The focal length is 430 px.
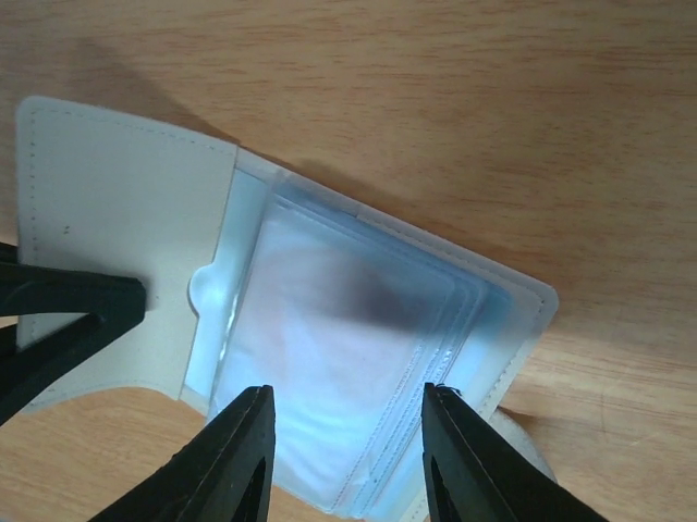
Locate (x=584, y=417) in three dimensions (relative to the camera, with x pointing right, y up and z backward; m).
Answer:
(0.067, -0.045, -0.119)

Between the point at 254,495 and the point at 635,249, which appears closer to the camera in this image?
the point at 254,495

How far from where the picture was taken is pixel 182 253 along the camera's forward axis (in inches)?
5.57

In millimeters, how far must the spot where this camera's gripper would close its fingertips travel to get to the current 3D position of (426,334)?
33

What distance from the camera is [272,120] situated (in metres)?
0.124

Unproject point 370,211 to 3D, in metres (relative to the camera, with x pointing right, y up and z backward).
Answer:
(0.007, 0.013, -0.120)

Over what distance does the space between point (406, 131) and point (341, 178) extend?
0.023m

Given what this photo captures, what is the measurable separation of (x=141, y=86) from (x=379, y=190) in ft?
0.275

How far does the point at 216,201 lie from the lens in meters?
0.134

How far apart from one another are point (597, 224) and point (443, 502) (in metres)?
0.074

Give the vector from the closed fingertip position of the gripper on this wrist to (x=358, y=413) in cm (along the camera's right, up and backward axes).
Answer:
(0.3, -1.3, -3.2)

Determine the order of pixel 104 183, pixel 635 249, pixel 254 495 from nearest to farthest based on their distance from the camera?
pixel 254 495 → pixel 635 249 → pixel 104 183

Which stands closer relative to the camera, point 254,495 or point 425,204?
point 254,495

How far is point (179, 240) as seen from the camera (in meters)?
0.140

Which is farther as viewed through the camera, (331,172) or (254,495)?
(331,172)

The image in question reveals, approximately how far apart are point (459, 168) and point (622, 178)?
38 millimetres

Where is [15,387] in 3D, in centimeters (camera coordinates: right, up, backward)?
(-9.2, -3.6, -11.9)

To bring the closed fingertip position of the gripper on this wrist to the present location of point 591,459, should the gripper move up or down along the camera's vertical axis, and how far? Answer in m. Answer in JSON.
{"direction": "down", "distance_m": 0.024}

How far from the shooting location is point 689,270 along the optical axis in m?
0.100

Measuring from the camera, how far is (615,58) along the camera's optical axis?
94mm

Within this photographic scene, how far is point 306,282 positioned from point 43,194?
3.02 inches

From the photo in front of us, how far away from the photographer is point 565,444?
0.403 feet

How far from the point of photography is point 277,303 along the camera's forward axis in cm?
12.6

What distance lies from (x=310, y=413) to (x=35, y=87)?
0.147 m

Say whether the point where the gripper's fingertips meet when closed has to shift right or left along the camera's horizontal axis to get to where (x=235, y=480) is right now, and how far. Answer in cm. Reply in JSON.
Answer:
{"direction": "left", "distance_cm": 1.8}

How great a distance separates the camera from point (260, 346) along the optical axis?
0.430ft

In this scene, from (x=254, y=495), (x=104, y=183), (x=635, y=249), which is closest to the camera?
(x=254, y=495)
